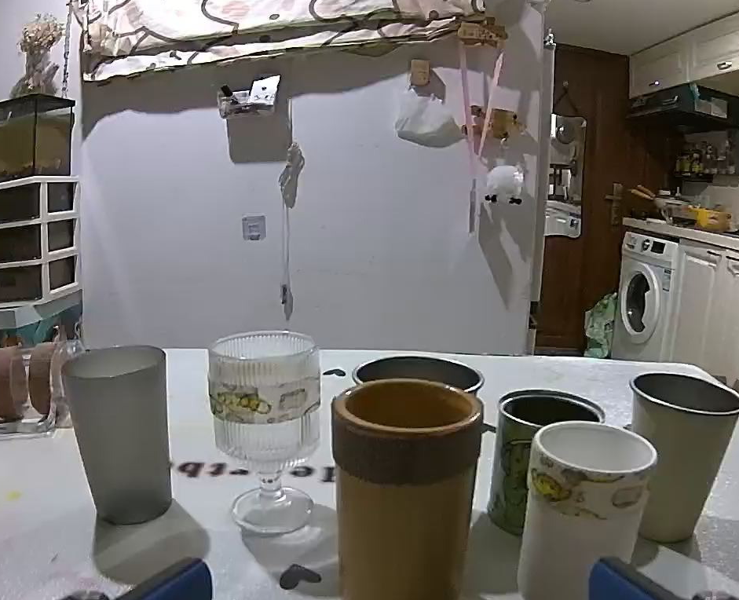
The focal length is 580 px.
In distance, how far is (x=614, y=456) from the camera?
0.286m

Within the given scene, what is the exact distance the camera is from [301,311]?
141.6 centimetres

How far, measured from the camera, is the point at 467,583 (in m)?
0.311

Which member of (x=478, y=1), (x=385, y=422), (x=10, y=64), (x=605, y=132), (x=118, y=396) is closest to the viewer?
(x=385, y=422)

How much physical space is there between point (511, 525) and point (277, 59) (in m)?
1.224

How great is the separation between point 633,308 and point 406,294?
212.4 centimetres

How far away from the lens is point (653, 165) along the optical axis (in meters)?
3.328

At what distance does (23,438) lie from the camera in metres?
0.500

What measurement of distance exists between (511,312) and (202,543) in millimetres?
1150

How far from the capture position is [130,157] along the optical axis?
1.352 metres

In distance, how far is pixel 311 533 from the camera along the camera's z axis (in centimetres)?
36.4

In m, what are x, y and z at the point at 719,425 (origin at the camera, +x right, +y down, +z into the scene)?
(0.221, 0.070, 0.314)

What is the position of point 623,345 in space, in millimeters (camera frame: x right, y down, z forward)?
(1436, 217, 3090)

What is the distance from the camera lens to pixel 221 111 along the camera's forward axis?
1327mm

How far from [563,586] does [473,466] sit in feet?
0.271

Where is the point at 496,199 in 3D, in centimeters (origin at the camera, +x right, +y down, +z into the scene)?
(29.1, -24.0, 133.2)

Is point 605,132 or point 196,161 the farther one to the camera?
point 605,132

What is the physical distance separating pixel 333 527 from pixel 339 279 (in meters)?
1.049

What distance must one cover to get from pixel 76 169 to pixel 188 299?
469 millimetres

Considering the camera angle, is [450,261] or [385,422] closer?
[385,422]

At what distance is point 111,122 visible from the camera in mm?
1334

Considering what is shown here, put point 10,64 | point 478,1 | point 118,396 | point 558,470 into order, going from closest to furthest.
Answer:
point 558,470 → point 118,396 → point 478,1 → point 10,64

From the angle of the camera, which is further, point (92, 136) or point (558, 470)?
point (92, 136)
